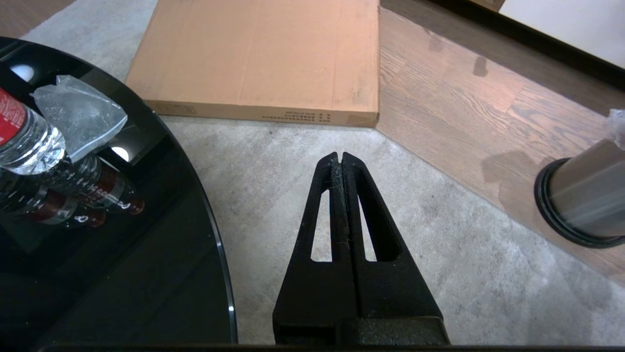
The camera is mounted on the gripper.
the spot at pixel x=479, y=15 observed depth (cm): 106.7
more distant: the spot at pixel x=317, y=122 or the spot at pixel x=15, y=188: spot at pixel x=317, y=122
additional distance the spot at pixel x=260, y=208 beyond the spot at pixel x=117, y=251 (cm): 47.2
